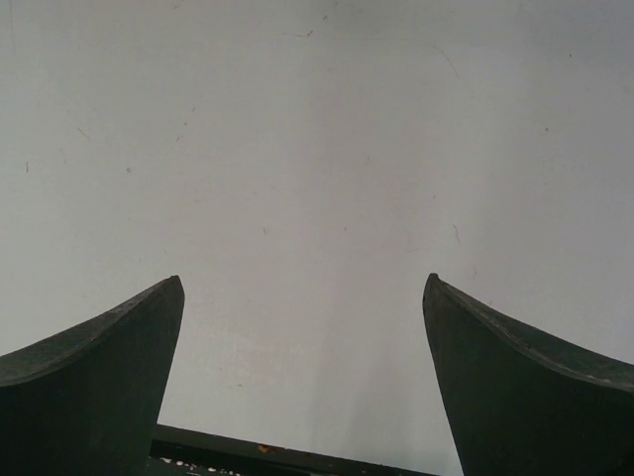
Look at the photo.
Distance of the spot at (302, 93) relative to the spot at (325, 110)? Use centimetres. 2.6cm
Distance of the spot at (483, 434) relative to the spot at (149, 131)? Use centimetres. 39.2cm
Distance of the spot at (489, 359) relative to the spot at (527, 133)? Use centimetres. 35.0cm
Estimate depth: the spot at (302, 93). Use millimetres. 395mm
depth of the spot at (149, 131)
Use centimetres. 40.4cm
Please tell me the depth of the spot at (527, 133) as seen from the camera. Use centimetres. 38.8cm
